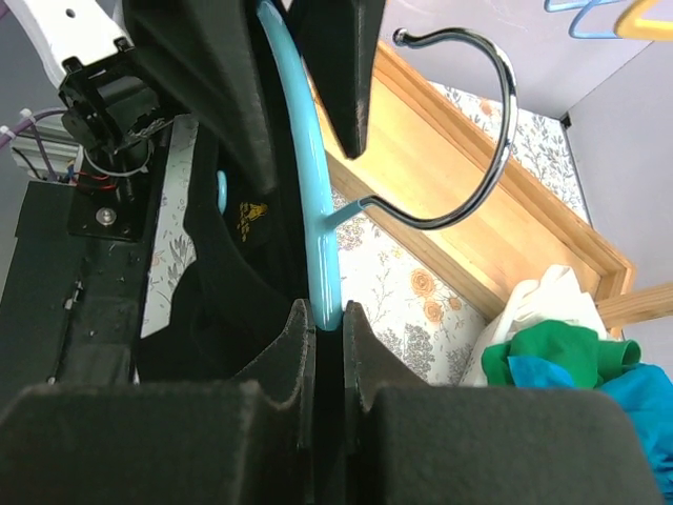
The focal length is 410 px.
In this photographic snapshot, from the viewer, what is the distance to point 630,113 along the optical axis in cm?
72.5

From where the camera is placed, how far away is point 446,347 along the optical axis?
53.6 cm

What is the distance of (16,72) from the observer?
0.46 meters

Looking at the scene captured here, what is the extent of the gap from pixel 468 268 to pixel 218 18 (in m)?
0.46

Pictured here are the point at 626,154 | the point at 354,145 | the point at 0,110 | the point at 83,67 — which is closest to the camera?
the point at 354,145

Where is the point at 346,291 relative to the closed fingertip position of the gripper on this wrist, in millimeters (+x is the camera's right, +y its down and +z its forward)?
(13, 24, 363)

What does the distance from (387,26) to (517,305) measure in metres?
0.49

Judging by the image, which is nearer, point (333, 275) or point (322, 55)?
point (333, 275)

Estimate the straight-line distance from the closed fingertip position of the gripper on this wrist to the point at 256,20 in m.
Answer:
0.12

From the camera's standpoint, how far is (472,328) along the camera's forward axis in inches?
22.11

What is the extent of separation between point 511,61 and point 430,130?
23.4 centimetres

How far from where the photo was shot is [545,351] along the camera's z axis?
0.42 metres

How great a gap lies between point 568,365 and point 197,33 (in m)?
0.41

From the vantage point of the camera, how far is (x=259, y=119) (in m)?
0.14

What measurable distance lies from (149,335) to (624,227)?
2.480ft

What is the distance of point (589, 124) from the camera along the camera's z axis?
0.80m

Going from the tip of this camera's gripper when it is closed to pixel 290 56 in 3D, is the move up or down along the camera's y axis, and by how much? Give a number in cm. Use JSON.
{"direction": "up", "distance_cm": 9.4}

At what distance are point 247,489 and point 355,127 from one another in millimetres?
165

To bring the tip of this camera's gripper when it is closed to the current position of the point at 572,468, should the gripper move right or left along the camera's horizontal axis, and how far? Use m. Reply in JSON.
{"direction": "right", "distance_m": 0.019}

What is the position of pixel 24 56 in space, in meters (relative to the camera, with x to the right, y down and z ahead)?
(-0.361, -0.232, 0.472)

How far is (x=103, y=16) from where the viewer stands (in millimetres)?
342

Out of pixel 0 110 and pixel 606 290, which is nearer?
pixel 0 110

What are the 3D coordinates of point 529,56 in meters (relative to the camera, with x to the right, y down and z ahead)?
(0.344, -0.359, 0.730)

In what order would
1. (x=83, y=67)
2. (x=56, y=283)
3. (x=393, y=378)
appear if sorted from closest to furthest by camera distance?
(x=393, y=378) < (x=83, y=67) < (x=56, y=283)

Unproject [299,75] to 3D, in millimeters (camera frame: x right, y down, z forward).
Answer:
(-13, -65, 146)

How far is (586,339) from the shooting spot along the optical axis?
17.43 inches

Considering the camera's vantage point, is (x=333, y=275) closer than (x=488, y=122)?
Yes
